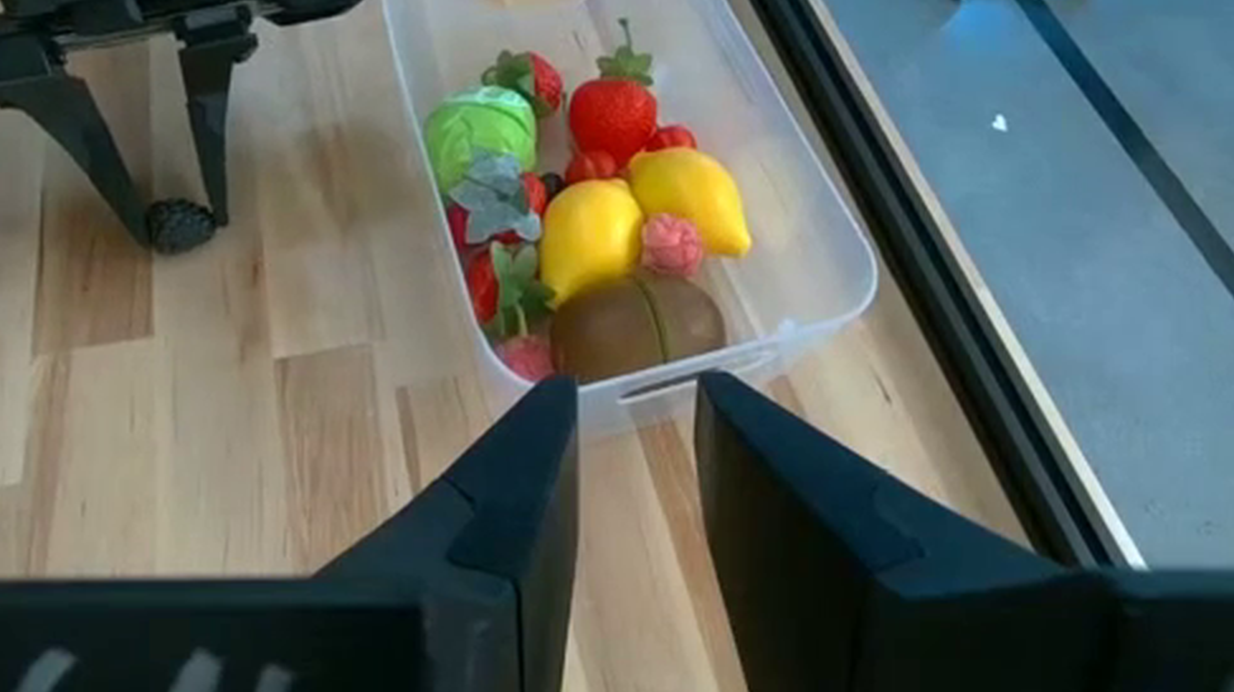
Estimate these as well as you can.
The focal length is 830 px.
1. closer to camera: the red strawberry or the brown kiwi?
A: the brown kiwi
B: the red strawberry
A
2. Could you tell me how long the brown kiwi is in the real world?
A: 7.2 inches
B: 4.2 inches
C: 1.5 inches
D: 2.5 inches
D
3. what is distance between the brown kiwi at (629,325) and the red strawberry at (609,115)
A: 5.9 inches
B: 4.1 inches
B
